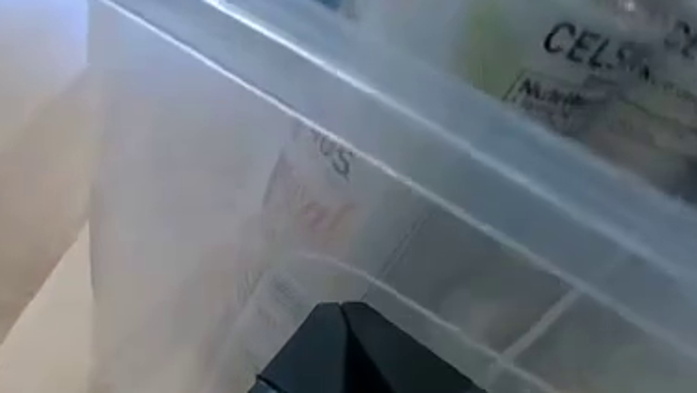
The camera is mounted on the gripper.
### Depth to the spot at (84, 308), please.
approx. 8.0 inches

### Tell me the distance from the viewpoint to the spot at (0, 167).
approx. 9.2 inches

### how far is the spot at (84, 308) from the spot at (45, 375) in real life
approx. 1.1 inches

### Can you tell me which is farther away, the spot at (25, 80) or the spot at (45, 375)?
the spot at (25, 80)

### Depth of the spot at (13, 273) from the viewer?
approx. 7.9 inches

